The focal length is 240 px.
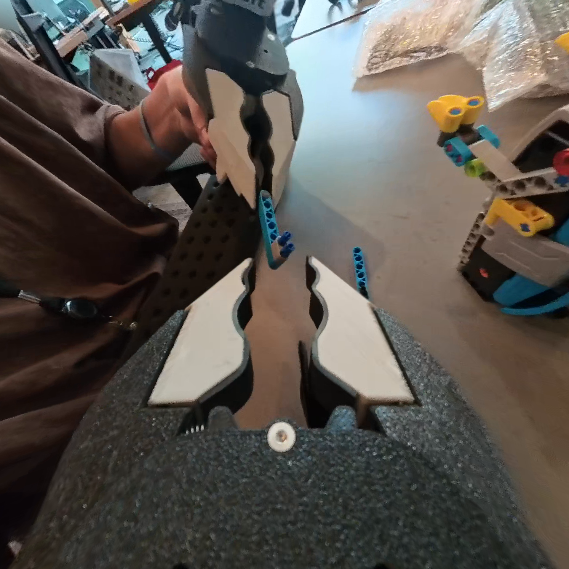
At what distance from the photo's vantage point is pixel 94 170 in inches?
11.20

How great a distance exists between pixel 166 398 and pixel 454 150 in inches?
6.10

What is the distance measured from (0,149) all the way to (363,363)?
1.116 feet

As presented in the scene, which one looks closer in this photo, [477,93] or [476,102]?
[476,102]

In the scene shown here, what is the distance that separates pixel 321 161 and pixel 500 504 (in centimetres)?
30.2

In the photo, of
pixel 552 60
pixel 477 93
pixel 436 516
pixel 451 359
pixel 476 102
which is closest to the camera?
pixel 436 516

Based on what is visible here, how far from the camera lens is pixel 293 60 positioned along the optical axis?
0.443 metres

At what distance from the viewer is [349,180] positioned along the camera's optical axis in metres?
0.252

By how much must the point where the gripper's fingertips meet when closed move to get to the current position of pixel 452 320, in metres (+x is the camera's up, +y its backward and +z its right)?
(-0.039, -0.008, 0.114)

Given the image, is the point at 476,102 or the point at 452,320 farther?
the point at 452,320

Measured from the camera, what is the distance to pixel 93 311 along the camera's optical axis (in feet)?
0.840

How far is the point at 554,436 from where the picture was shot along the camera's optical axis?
120 mm

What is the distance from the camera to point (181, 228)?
151.6 centimetres

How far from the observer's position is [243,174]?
159mm

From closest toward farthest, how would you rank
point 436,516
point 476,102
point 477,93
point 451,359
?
point 436,516 < point 476,102 < point 451,359 < point 477,93

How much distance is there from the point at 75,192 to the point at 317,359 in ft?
1.051

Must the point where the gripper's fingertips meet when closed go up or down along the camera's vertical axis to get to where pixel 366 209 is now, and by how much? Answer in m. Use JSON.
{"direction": "up", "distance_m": 0.056}

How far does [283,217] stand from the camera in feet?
0.854

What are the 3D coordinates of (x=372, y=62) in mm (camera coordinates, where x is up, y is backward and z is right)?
(301, -324, 120)

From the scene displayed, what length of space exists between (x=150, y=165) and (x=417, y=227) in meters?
0.346

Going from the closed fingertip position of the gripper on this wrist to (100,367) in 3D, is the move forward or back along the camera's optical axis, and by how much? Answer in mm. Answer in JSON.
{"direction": "forward", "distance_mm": 96}

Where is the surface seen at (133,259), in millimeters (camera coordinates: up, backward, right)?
(34, -316, -200)

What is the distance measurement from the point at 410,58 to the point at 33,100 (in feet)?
1.452

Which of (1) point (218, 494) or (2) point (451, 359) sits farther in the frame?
(2) point (451, 359)

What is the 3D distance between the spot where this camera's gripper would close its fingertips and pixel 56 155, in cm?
29.6

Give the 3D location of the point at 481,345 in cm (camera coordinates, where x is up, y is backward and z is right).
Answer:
(-3.8, -14.9, 12.3)

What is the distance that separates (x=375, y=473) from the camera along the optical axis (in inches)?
1.81
